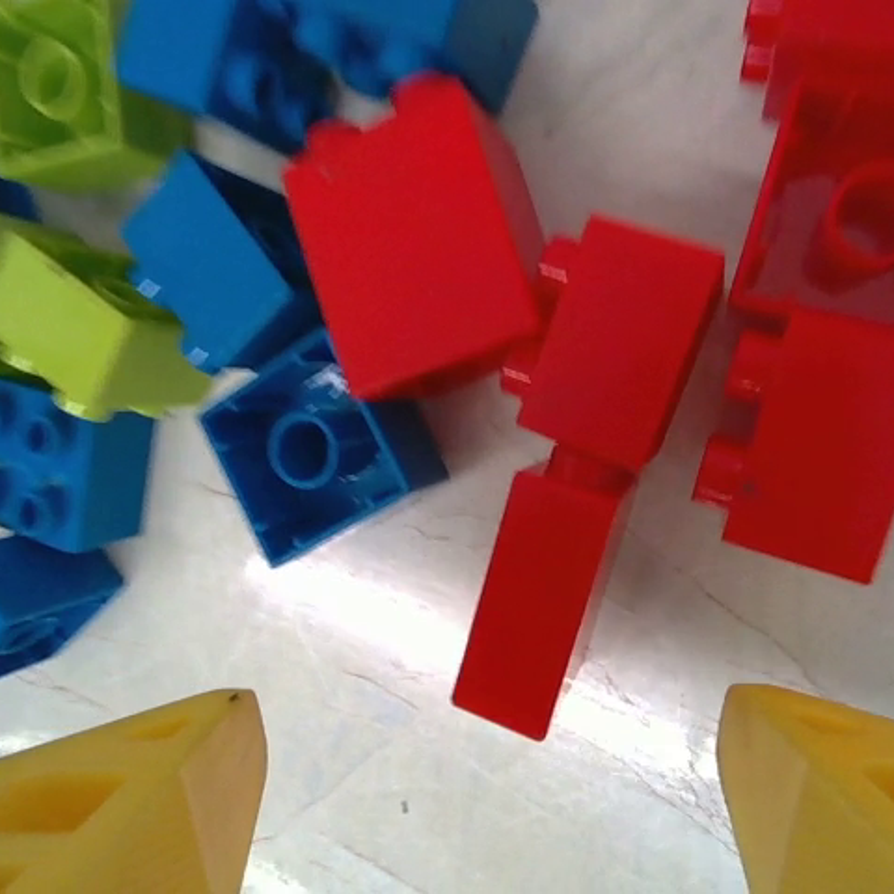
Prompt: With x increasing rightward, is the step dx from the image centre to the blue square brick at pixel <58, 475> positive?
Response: no

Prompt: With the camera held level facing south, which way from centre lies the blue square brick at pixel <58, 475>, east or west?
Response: east

